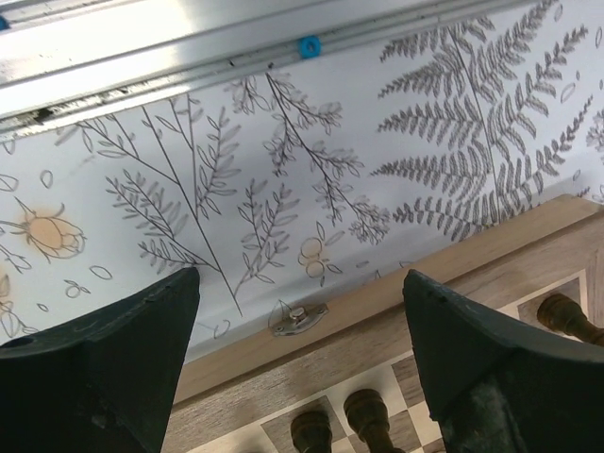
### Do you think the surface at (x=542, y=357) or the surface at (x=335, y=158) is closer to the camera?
the surface at (x=542, y=357)

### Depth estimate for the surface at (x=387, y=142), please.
0.147 meters

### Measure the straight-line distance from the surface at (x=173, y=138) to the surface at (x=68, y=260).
0.063 meters

